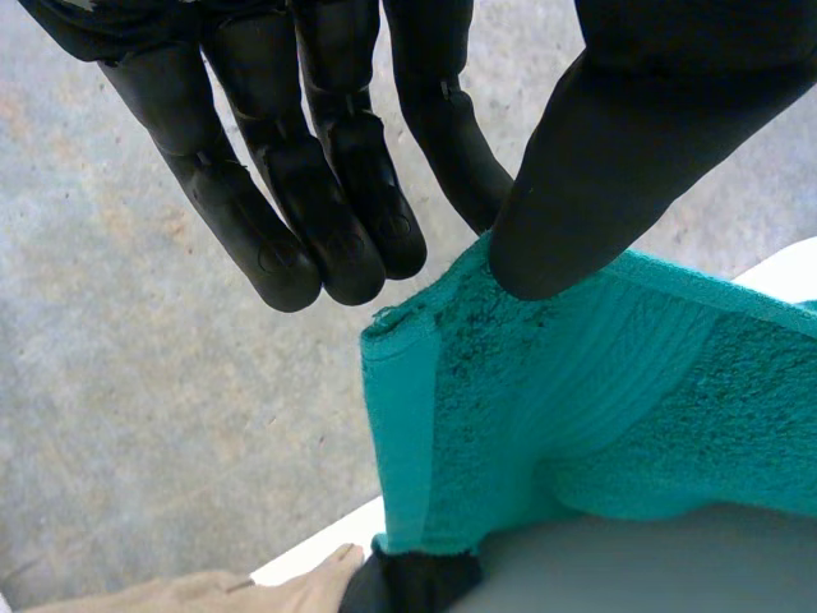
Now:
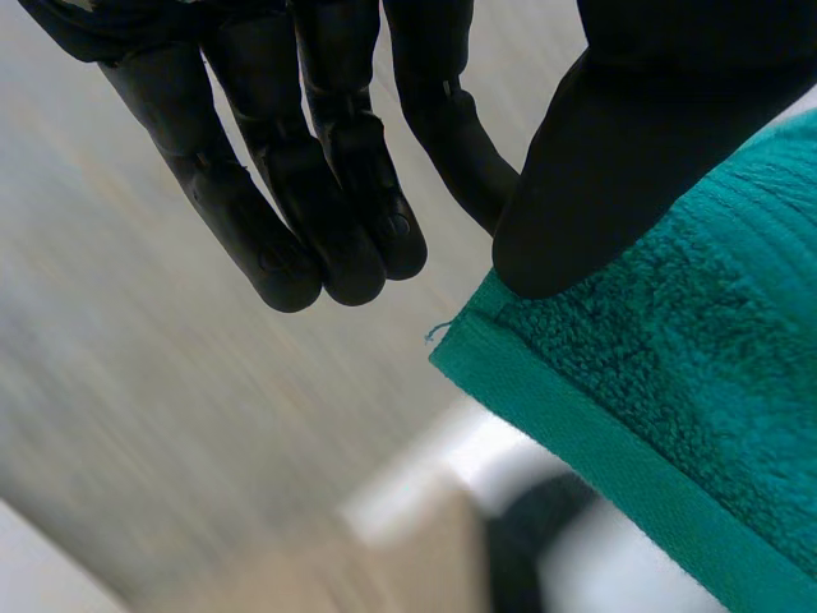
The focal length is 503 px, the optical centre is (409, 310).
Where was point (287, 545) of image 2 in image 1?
[179, 564]
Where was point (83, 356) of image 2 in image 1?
[38, 344]
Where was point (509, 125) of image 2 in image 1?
[464, 224]
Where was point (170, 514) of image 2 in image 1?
[75, 508]
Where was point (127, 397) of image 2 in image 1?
[66, 389]
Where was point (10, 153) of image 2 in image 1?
[28, 161]
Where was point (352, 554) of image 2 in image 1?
[234, 579]
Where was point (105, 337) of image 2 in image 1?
[62, 332]
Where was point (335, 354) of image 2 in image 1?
[266, 390]
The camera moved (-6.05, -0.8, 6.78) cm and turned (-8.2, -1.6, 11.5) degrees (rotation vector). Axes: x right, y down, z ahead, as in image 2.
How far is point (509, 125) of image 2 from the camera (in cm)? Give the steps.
Match in image 1: (464, 224)
Lens distortion: small
Corrected for the turn = (464, 224) rotated by (8.2, 1.6, -11.5) degrees = (454, 136)
Disparity in x = 454 - 509 = -55 px
Pixels from centre = 454 - 409 = 45 px
Depth = (focal length * move right - pixels from centre * move ahead) / disparity = (503 * (-6.05) - 45 * 6.78) / (-55) = (-3043.15 - 305.1) / (-55) = -3348.25 / (-55) = 60.9 cm
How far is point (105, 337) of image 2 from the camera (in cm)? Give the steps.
Match in image 1: (62, 332)
Lens distortion: small
Corrected for the turn = (62, 332) rotated by (8.2, 1.6, -11.5) degrees = (88, 327)
Disparity in x = 88 - 105 = -17 px
Pixels from centre = 88 - 409 = -321 px
Depth = (focal length * move right - pixels from centre * move ahead) / disparity = (503 * (-6.05) - (-321) * 6.78) / (-17) = (-3043.15 - (-2176.38)) / (-17) = -866.77 / (-17) = 51.0 cm
